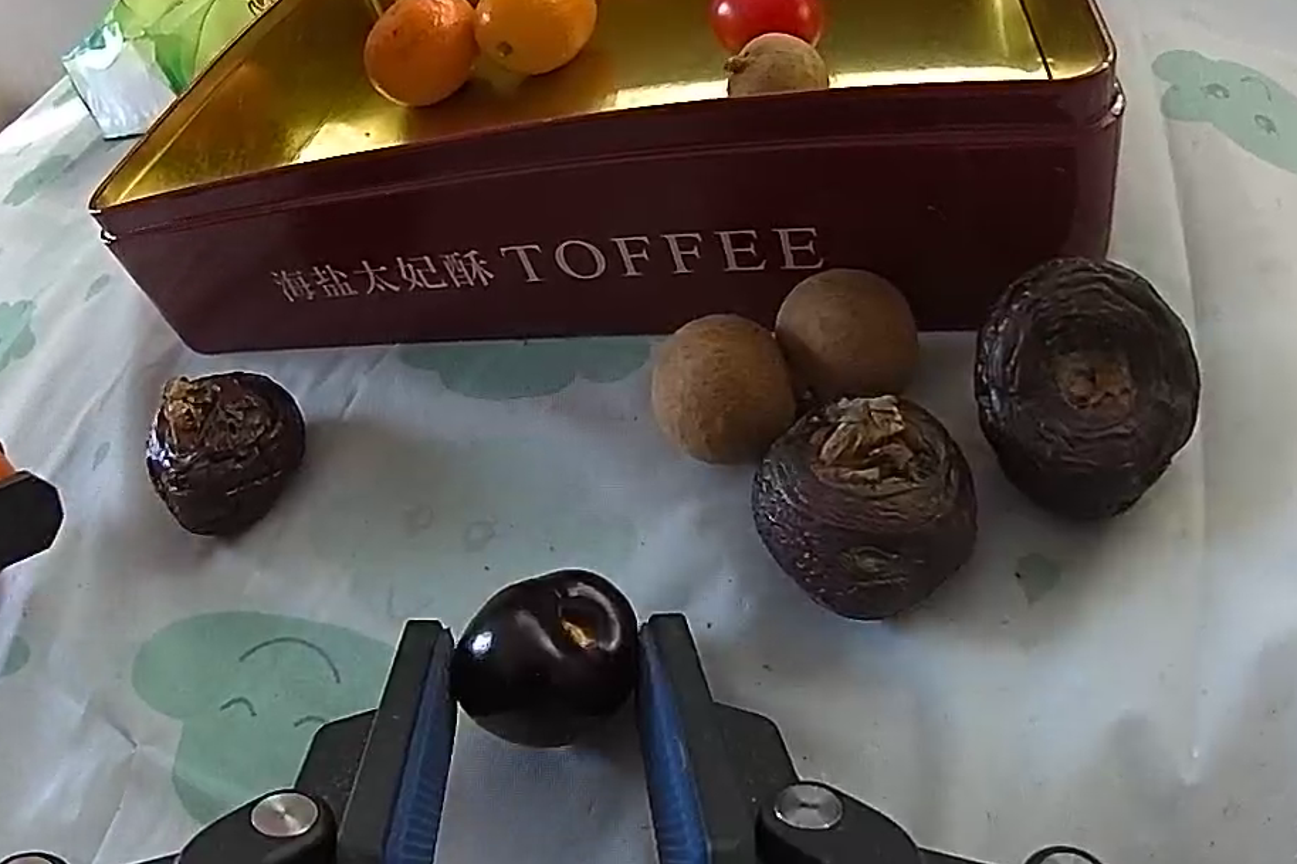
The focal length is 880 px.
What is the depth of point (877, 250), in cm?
14.1
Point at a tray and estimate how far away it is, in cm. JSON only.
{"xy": [591, 199], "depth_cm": 15.1}
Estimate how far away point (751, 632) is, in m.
0.127
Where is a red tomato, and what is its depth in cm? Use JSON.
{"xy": [764, 0], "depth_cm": 20.6}
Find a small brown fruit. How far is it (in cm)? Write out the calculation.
Location: (715, 378)
Edge pixels: (701, 318), (737, 461)
Size in pixels = √((737 − 701)² + (461 − 318)²) = 147 px
Real size ≈ 2.4 cm
Distance = focal length × real size / size in pixels = 880 × 2.4 / 147 = 14.4 cm
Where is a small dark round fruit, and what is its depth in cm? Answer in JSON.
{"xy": [1087, 378], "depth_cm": 11.0}
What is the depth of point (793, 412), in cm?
13.7
